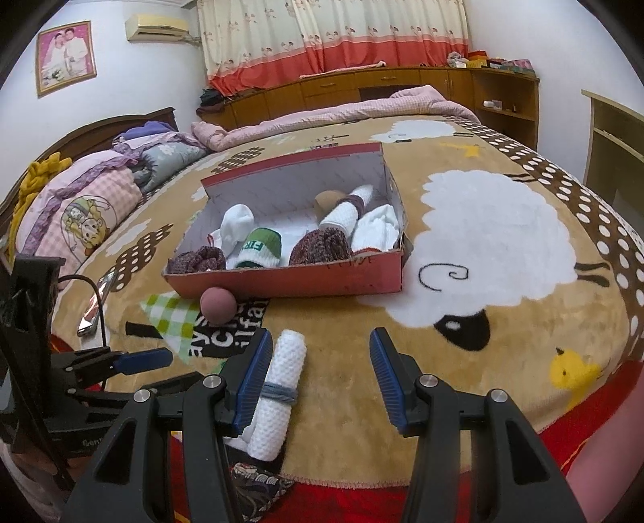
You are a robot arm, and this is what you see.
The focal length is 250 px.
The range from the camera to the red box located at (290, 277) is 22cm.
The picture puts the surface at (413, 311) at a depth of 20cm.
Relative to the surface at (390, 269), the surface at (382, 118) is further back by 72cm.
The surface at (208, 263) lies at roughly 27cm from the camera.
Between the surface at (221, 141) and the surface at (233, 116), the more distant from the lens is the surface at (233, 116).
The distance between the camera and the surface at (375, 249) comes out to 23cm.
